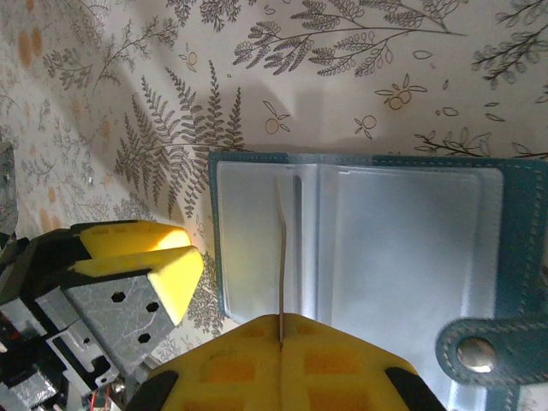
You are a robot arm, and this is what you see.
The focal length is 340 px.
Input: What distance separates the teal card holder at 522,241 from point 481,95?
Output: About 5.0cm.
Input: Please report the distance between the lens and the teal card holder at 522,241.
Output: About 10.7cm.
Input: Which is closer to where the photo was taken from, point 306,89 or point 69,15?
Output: Point 306,89.
